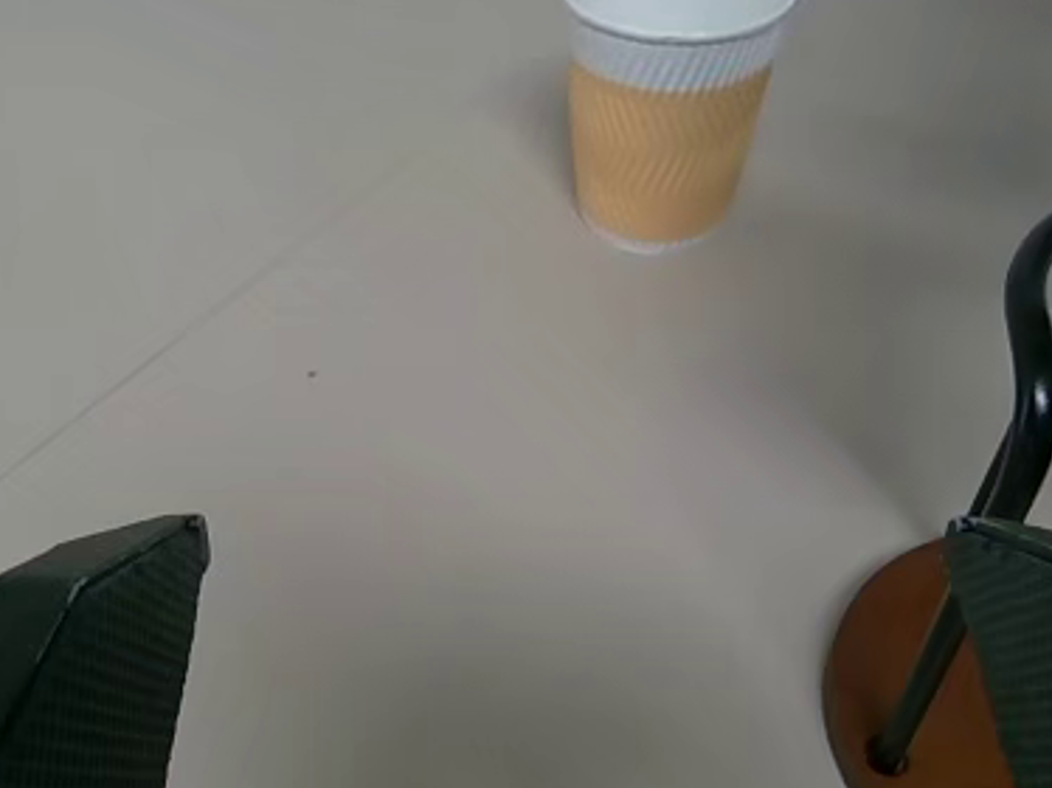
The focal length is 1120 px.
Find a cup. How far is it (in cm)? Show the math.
Pixel: (676, 12)
Edge pixels: (572, 91), (763, 91)
Apparent size = 763 − 572 = 191 px
Real size ≈ 5.8 cm
Distance = focal length × real size ÷ apparent size = 1120 × 5.8 ÷ 191 = 34.0 cm
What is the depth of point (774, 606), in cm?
28.3
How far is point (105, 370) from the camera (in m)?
0.361
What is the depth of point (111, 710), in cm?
8.0
